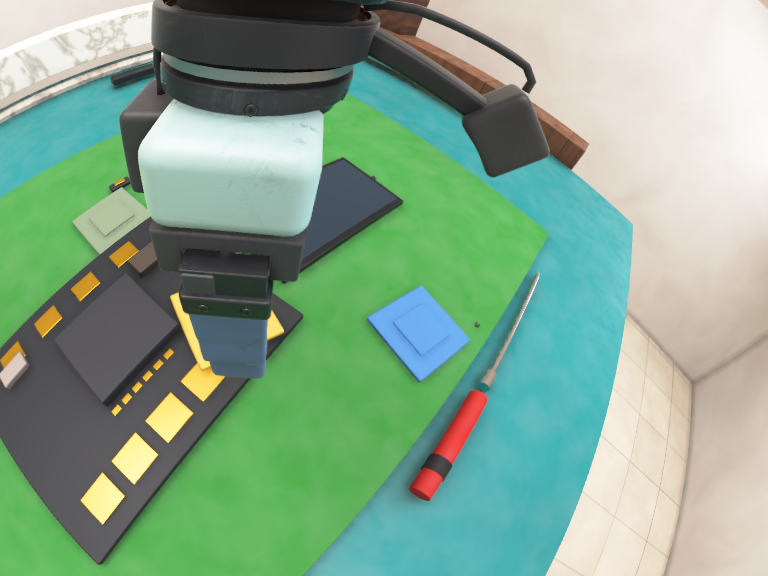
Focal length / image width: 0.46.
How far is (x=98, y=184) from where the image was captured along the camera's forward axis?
347mm

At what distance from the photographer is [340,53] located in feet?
0.25

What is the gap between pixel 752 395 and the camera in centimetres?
111.4

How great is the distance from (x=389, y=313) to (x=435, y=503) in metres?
0.20

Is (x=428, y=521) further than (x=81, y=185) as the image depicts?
No

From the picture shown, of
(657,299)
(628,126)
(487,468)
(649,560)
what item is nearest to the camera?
(487,468)

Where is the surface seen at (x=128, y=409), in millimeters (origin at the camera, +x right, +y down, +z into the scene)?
(-211, 100, 226)

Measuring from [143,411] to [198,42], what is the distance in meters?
0.28

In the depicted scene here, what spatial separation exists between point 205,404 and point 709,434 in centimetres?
237.9

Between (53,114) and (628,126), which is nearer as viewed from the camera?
(53,114)

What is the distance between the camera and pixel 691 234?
1.37 m

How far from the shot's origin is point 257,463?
0.814ft

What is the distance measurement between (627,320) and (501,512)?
206.9 cm

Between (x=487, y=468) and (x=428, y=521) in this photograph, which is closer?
(x=428, y=521)

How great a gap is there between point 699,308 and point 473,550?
2179mm

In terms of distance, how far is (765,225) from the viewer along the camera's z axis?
102.9 cm

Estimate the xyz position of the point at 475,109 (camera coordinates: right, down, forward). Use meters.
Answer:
(0.029, -0.056, 0.099)

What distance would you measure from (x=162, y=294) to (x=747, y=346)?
2.70 meters

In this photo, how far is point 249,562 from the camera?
0.20 m

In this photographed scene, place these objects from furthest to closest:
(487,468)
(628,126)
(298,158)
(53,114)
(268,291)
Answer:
(628,126) → (53,114) → (487,468) → (268,291) → (298,158)

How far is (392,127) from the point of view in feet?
2.05

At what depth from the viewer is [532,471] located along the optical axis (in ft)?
1.05

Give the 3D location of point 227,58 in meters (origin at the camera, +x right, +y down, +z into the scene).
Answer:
(-0.036, -0.053, 0.063)
